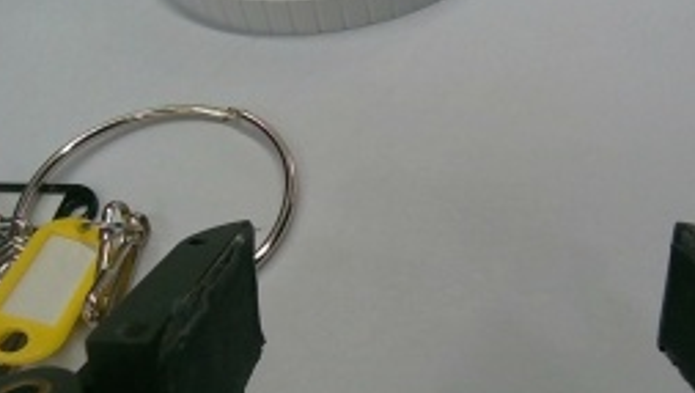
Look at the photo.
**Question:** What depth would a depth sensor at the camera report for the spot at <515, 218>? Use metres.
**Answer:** 0.173 m.

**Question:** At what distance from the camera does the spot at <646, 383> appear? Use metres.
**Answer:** 0.137 m.

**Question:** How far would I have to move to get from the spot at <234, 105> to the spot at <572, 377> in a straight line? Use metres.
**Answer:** 0.150 m.

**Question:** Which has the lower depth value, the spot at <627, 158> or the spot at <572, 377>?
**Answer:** The spot at <572, 377>.

